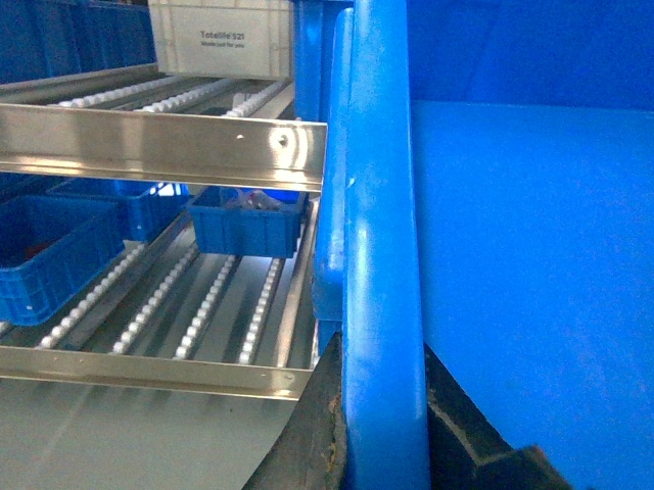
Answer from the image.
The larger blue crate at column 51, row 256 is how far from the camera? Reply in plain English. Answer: In this image, the depth of the larger blue crate at column 51, row 256 is roughly 1.007m.
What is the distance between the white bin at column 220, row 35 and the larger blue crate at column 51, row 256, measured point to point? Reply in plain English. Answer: Going straight from the white bin at column 220, row 35 to the larger blue crate at column 51, row 256 covers 0.709m.
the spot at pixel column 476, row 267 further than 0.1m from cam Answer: Yep.
